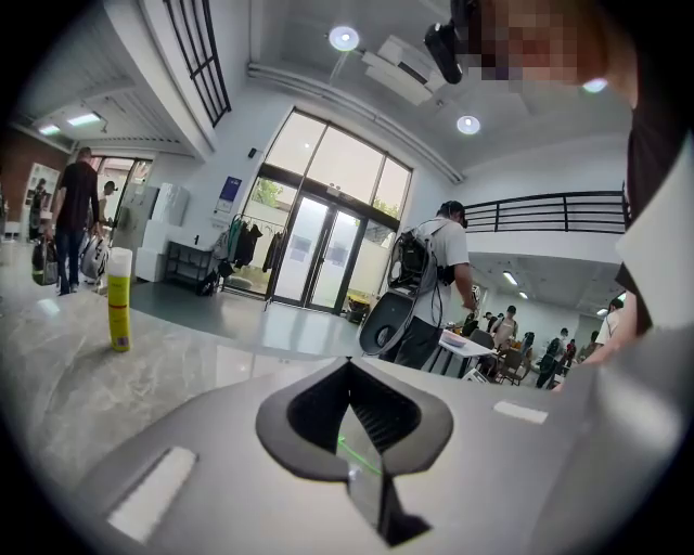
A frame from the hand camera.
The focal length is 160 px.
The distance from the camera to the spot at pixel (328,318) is 3.40 m.
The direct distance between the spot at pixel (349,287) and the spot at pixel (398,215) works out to 2.27 m.
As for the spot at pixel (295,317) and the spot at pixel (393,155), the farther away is the spot at pixel (393,155).
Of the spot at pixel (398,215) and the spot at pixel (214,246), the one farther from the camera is the spot at pixel (398,215).
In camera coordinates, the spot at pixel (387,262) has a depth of 4.07 m.
